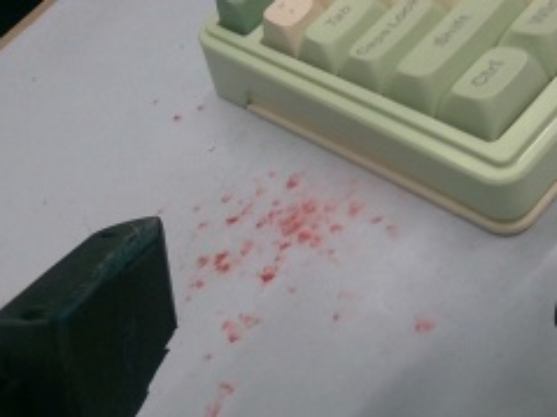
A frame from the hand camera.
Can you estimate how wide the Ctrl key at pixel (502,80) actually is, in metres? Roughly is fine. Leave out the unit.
0.02
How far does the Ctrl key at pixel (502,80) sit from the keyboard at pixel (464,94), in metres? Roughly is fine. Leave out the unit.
0.01
